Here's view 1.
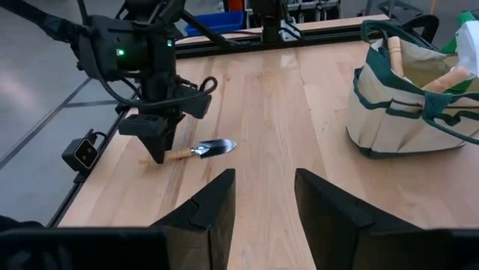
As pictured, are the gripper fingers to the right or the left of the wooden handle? left
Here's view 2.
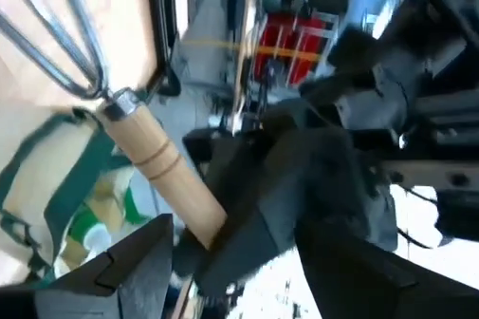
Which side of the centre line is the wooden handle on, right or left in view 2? left
